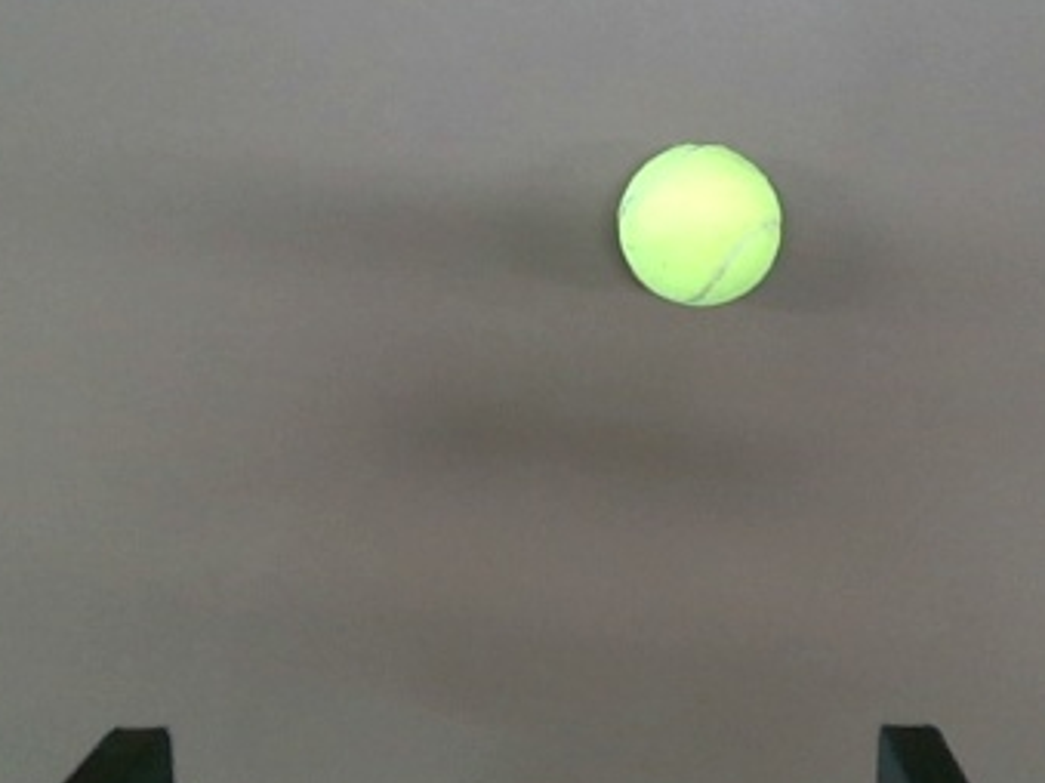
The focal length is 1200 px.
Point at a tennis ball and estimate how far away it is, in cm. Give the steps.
Pixel: (701, 211)
Edge pixels: (618, 225), (778, 225)
Apparent size = 778 − 618 = 160 px
Real size ≈ 6.3 cm
Distance from the camera = focal length × real size ÷ apparent size = 1200 × 6.3 ÷ 160 = 47.2 cm
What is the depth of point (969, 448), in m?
0.54
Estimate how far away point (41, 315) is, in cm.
53.5
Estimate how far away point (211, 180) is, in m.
0.52
